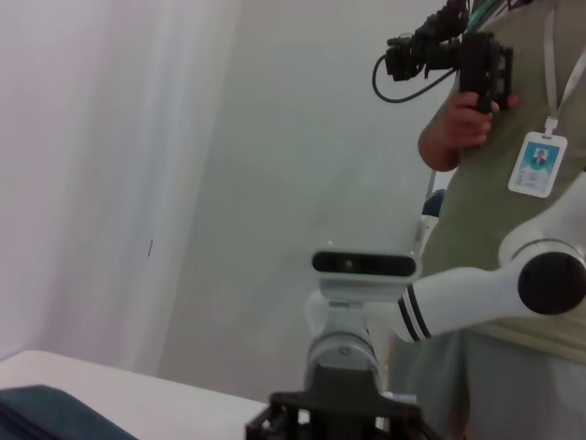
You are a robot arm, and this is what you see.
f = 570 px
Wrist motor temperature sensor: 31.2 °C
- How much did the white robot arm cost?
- Can't tell from the photo
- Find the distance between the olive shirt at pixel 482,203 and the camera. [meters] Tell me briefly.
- Its depth is about 0.88 m.
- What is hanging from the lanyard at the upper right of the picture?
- An ID badge
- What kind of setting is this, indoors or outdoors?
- Indoors, by a plain pale wall
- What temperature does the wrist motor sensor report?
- The wrist motor sensor reports 31.2 °C.
